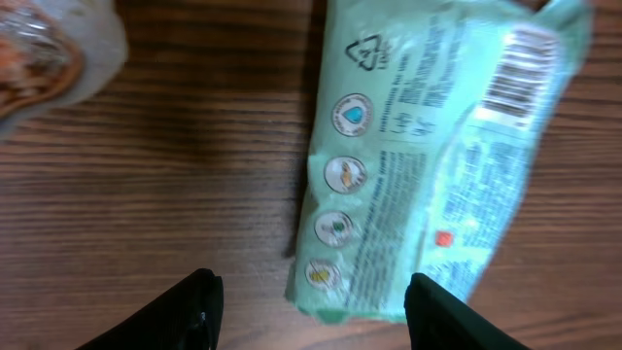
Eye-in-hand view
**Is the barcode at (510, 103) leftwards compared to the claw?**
No.

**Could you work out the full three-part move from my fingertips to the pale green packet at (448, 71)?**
Right 40 mm; up 59 mm; forward 23 mm.

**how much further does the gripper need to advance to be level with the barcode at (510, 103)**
24 mm.

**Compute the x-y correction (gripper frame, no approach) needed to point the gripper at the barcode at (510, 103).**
Right 61 mm; up 50 mm.

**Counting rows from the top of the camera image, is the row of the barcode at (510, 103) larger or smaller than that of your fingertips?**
Smaller.

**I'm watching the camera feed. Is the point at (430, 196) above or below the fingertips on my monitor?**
Above.

